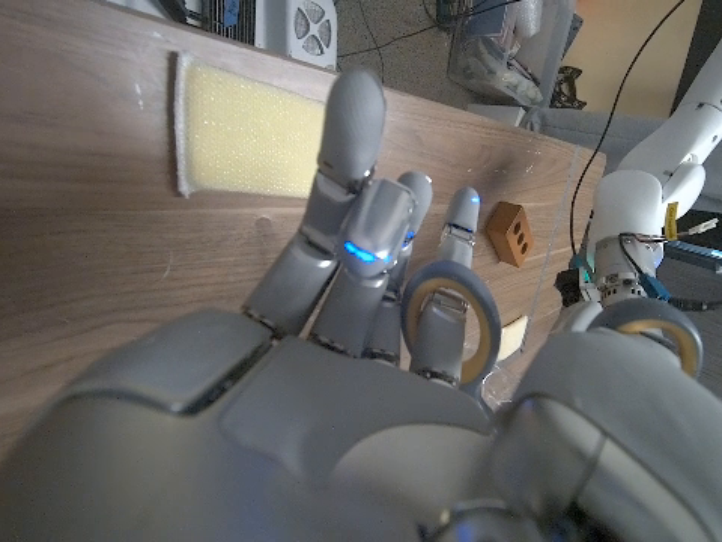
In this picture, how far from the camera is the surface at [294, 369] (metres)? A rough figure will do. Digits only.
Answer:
0.07
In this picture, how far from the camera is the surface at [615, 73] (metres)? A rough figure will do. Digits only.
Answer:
1.52
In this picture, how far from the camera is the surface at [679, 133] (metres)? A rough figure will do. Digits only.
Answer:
0.35
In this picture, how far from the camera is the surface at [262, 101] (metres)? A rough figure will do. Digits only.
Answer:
0.26
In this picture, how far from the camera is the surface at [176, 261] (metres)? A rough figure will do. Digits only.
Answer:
0.27
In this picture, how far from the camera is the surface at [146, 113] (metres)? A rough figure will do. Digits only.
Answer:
0.24
